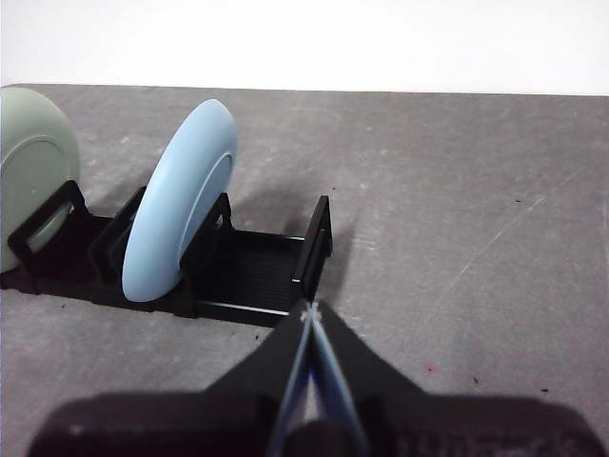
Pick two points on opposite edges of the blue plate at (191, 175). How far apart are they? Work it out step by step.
True size ≈ 17.9 cm
Edge pixels: (128, 299), (226, 109)
Apparent size = √((226 − 128)² + (299 − 109)²) = 214 px
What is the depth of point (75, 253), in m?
0.494
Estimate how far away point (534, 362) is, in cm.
36.3
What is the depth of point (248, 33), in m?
0.752
